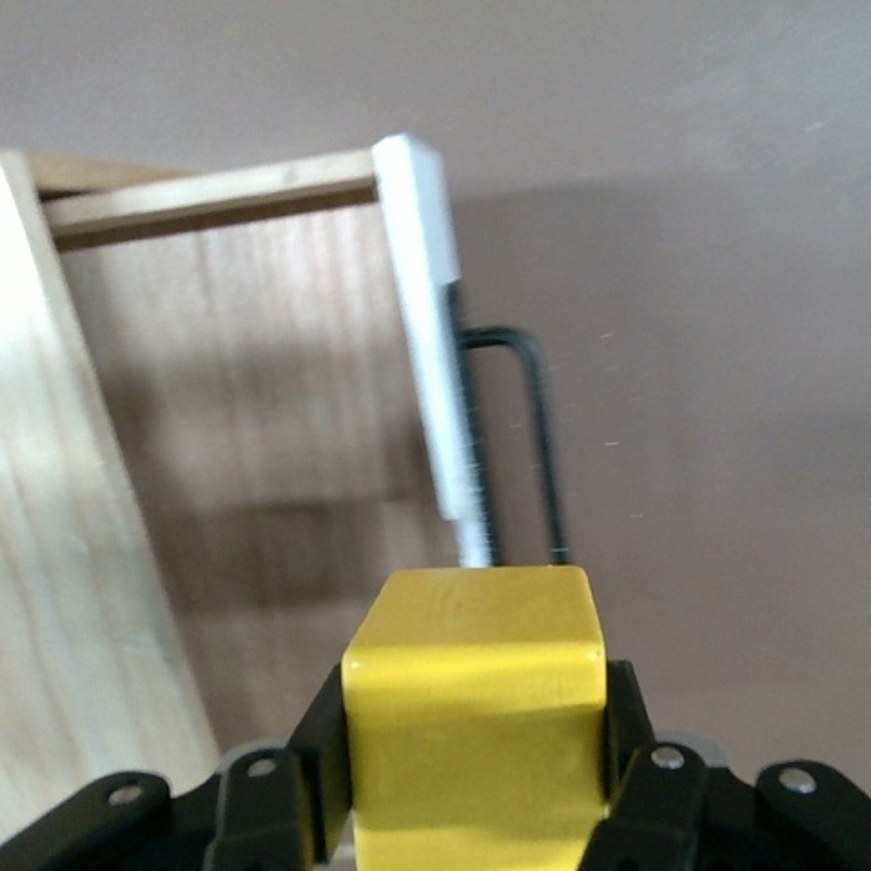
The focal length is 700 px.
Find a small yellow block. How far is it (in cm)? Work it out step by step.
Location: (474, 666)
Endpoints: (347, 718), (603, 718)
Span in pixels = 603 - 347 = 256 px
Physical span ≈ 4.6 cm
Depth = focal length · physical span / span in pixels = 700 · 4.6 / 256 = 12.6 cm
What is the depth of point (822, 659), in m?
0.492
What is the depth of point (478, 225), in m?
0.427
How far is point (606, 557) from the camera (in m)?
0.483
